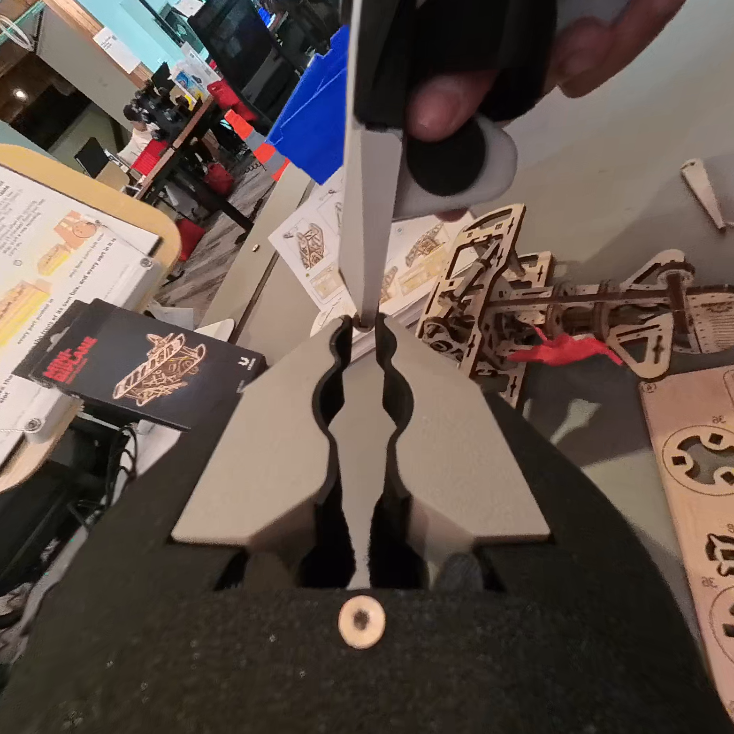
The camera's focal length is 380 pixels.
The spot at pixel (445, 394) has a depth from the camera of 10 centimetres.
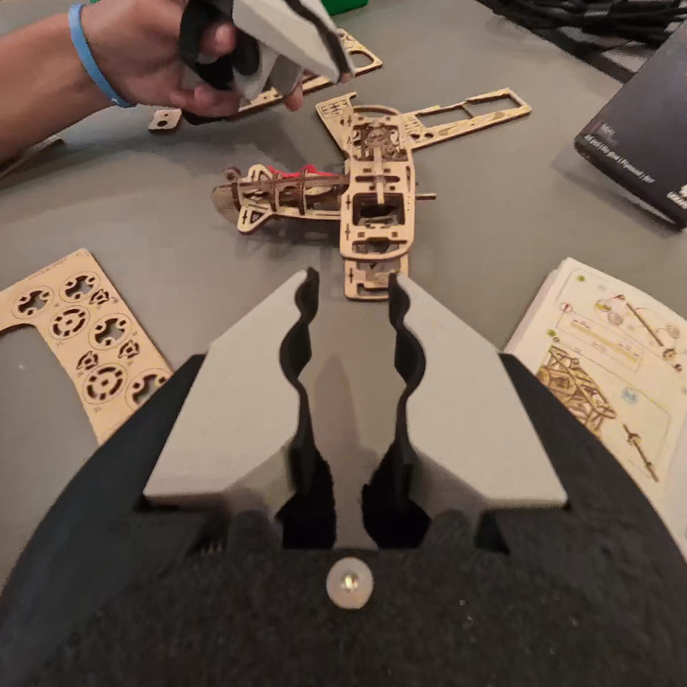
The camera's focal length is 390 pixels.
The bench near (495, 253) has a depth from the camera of 25 centimetres.
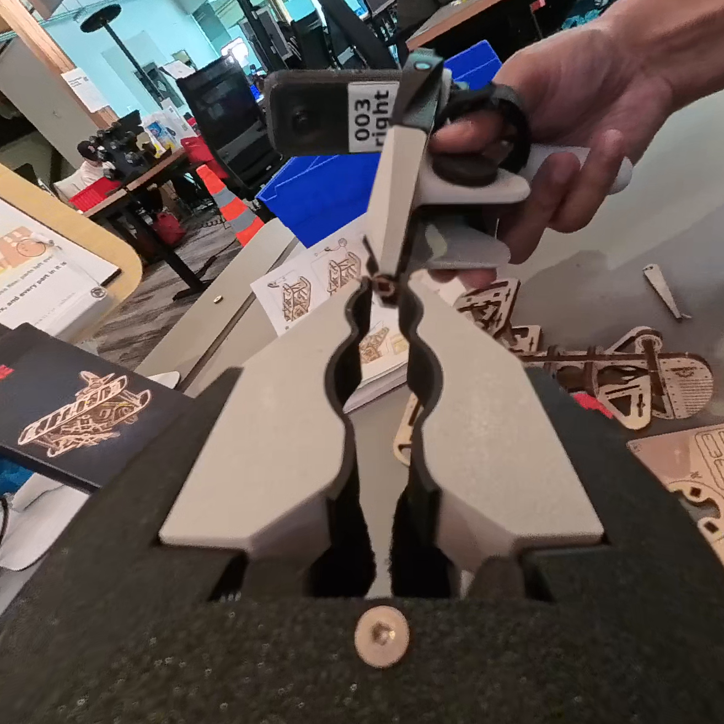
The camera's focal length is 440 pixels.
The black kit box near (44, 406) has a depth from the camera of 36 centimetres.
